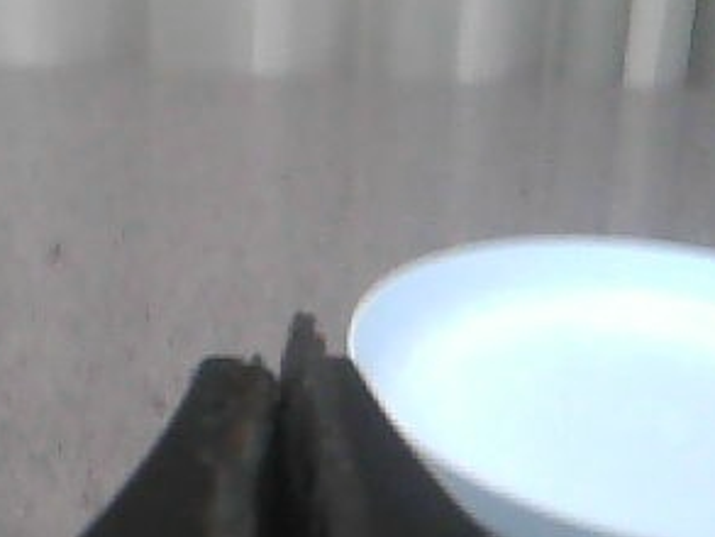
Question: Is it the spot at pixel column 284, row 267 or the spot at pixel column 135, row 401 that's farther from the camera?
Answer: the spot at pixel column 284, row 267

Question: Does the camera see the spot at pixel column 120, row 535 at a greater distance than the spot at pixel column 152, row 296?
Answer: no

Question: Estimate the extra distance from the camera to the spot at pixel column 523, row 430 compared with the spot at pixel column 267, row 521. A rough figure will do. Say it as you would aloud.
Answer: twenty-six centimetres

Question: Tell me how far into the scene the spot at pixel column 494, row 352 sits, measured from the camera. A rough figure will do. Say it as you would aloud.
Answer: forty centimetres

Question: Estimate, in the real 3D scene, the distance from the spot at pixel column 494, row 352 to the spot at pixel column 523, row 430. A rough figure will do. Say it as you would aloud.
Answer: five centimetres

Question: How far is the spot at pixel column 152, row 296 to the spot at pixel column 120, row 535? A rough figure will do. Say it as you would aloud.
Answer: thirty-five centimetres

